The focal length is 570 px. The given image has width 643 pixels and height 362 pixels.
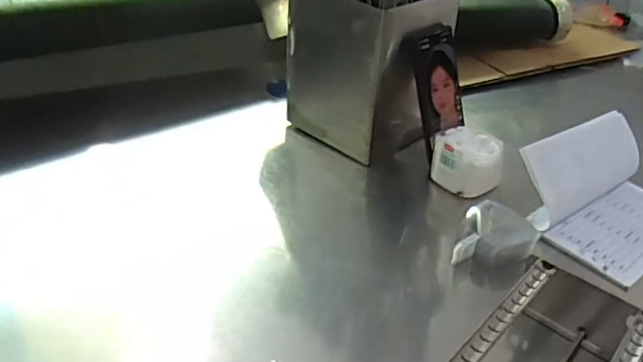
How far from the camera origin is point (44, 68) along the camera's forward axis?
0.780 metres

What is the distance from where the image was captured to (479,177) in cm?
64.1

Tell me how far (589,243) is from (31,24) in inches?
27.46

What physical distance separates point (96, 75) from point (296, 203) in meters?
0.368

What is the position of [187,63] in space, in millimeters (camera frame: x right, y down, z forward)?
(-195, -174, 873)

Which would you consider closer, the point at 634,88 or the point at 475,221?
the point at 475,221

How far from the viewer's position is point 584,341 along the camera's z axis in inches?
18.63

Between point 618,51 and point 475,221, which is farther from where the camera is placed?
point 618,51

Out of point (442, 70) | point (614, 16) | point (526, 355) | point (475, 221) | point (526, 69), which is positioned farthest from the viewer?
point (614, 16)

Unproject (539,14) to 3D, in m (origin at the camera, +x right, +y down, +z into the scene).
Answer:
(0.414, -0.315, 1.024)

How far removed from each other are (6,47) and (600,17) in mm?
1157

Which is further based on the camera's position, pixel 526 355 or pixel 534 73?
pixel 534 73

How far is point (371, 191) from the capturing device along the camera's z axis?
68.2 cm

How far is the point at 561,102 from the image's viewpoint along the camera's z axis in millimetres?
926

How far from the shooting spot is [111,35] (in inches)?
31.14

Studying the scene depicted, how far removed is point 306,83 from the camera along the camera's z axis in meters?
0.736

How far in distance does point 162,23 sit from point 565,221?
1.934 ft

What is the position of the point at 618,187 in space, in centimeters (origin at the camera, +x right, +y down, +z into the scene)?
(35.7, 0.9, 64.9)

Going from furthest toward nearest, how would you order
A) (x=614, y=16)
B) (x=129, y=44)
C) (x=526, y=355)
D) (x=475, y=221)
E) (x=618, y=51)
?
1. (x=614, y=16)
2. (x=618, y=51)
3. (x=129, y=44)
4. (x=475, y=221)
5. (x=526, y=355)

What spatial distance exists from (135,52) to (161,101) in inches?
3.71

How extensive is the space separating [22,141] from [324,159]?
40.5 cm

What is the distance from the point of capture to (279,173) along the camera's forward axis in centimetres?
68.9

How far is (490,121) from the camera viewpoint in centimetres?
84.6
